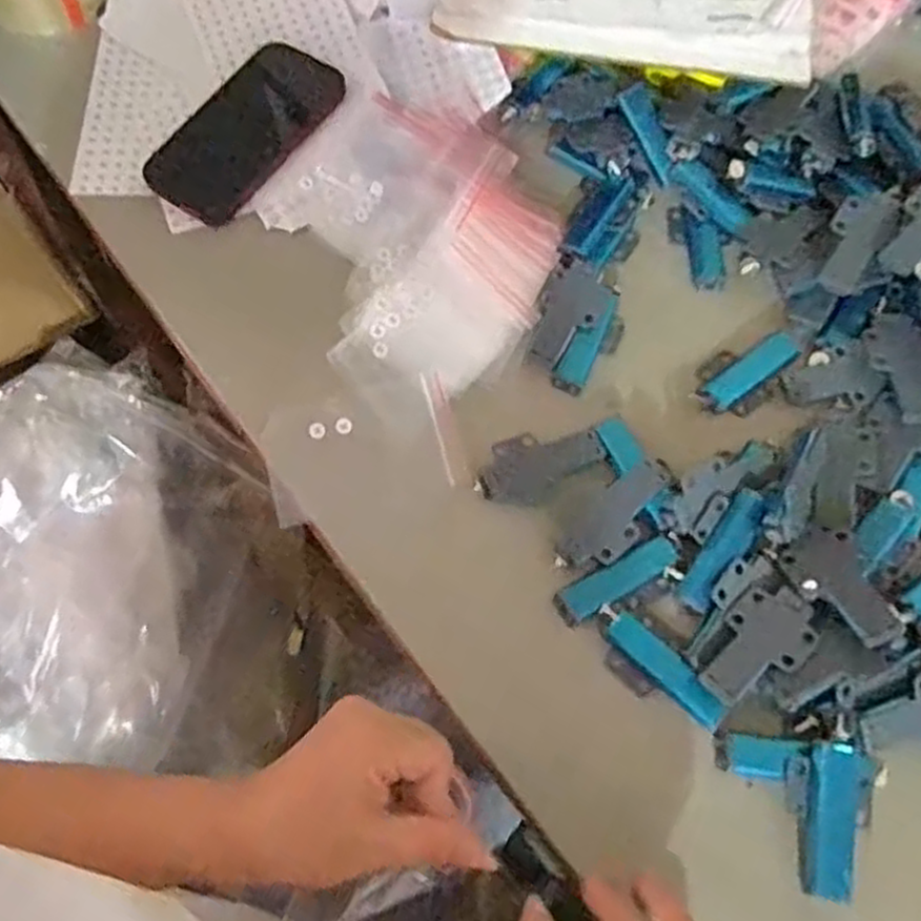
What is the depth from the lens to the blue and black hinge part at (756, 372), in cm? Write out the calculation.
Edges: (703, 404), (800, 337)
Physical span across the line of sight ≈ 7.7 cm
Apparent span = √((800 − 703)² + (404 − 337)²) = 118 px
Focal length ≈ 790 px
Distance = focal length × physical span / apparent span = 790 × 7.7 / 118 = 51.6 cm
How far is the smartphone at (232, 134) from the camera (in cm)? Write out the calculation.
Edges: (314, 57), (174, 207)
Physical span across the line of sight ≈ 15.6 cm
Apparent span = √((314 − 174)² + (207 − 57)²) = 205 px
Distance = focal length × physical span / apparent span = 790 × 15.6 / 205 = 60.1 cm
